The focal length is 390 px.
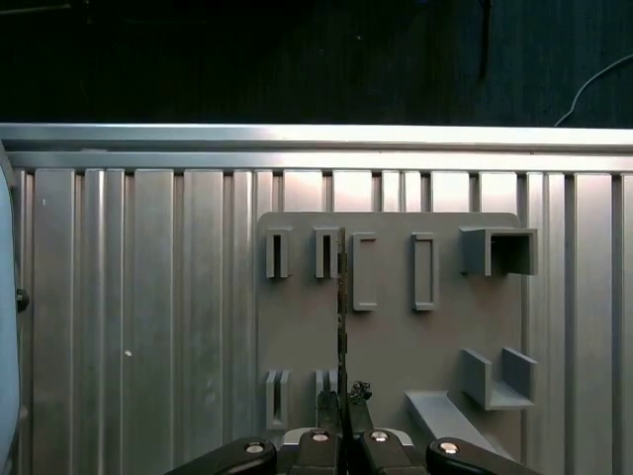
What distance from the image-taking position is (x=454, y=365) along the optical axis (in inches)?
12.07

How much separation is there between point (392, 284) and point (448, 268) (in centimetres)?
4.6

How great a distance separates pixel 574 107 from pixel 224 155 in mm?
1250

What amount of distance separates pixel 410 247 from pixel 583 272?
146 mm

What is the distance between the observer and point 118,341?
0.31 metres

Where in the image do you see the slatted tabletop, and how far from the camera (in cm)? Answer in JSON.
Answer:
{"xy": [149, 298], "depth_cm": 30.8}

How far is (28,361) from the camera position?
1.012 ft

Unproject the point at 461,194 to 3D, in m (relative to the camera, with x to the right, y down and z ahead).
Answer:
(0.118, -0.039, 0.315)

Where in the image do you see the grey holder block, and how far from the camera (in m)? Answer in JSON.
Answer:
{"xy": [396, 337], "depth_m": 0.306}

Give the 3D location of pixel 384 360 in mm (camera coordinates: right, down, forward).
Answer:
(54, 92, 306)

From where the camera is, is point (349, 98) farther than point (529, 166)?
Yes

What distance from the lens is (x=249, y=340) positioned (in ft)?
1.01

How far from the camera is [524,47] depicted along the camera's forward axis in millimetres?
1158

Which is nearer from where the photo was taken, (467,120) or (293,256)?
(293,256)

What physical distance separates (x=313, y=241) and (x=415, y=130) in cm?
12.2

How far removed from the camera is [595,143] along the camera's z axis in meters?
0.32

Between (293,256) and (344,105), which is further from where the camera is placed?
(344,105)

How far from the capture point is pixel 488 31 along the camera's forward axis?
1.12 meters

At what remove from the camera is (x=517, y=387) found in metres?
0.28
